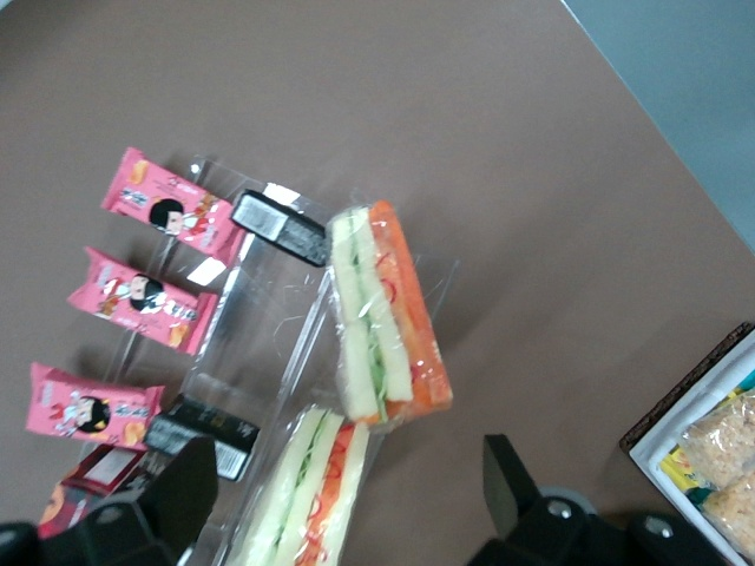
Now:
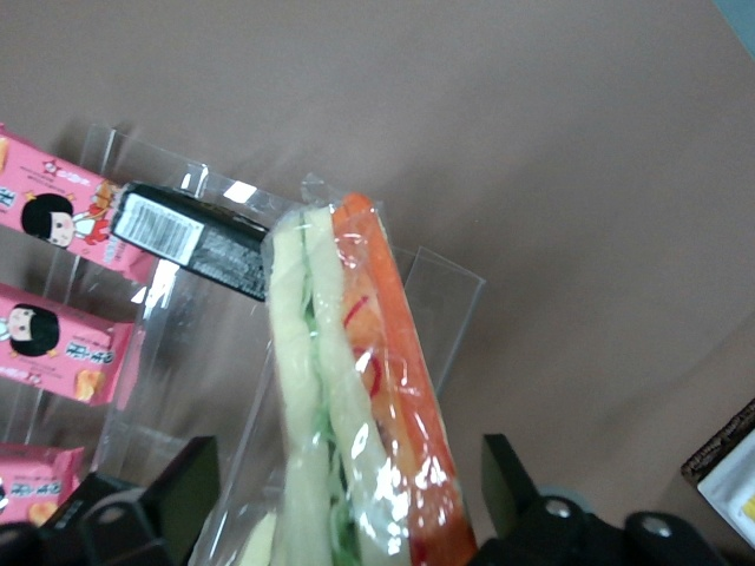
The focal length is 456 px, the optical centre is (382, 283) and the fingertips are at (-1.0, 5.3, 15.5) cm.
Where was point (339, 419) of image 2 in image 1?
[373, 312]
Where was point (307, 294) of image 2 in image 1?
[354, 252]
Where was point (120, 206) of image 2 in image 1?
[238, 202]
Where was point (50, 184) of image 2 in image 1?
[171, 192]
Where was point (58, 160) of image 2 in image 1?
[178, 177]
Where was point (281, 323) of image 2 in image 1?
[340, 266]
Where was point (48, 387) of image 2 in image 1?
[150, 335]
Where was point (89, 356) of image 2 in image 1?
[181, 314]
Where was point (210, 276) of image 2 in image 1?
[288, 249]
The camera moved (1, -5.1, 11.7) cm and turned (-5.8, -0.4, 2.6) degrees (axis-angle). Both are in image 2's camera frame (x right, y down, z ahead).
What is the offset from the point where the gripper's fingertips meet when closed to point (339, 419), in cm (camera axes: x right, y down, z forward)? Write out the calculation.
Match in image 1: (373, 312)
Lens distortion: small
Without the rotation = (373, 312) rotated by (5.8, 0.4, -2.6) degrees = (376, 266)
Parallax in y = 266 - 419 = -153 px
Pixels from centre = 266 - 283 = -17 px
Depth = (focal length × move down - pixels from centre × move ahead) / parallax = (456 × (-5.1) - (-17) × 11.7) / (-153) = (-2325.6 - (-198.9)) / (-153) = -2126.7 / (-153) = 13.9 cm
Right of the camera = (x - centre x) × depth / focal length = (339 - 382) × 13.9 / 456 = -1.3 cm
Down from the camera = (y - centre y) × depth / focal length = (419 - 283) × 13.9 / 456 = 4.1 cm
From the fingertips = (right, down, depth) - fingertips = (-1.3, 4.1, 13.9) - (-1.0, 5.3, 15.5) = (-0.3, -1.2, -1.6) cm
Between the fingers? maybe
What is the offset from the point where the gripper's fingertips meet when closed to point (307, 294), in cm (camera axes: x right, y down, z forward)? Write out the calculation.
Match in image 1: (354, 252)
Lens distortion: small
Without the rotation = (354, 252) rotated by (5.8, 0.4, -2.6) degrees = (354, 206)
Parallax in y = 206 - 294 = -88 px
Pixels from centre = 206 - 283 = -77 px
Depth = (focal length × move down - pixels from centre × move ahead) / parallax = (456 × (-5.1) - (-77) × 11.7) / (-88) = (-2325.6 - (-900.9)) / (-88) = -1424.7 / (-88) = 16.2 cm
Right of the camera = (x - centre x) × depth / focal length = (307 - 382) × 16.2 / 456 = -2.7 cm
Down from the camera = (y - centre y) × depth / focal length = (294 - 283) × 16.2 / 456 = 0.4 cm
From the fingertips = (right, down, depth) - fingertips = (-2.7, 0.4, 16.2) - (-1.0, 5.3, 15.5) = (-1.7, -4.9, 0.7) cm
Between the fingers? no
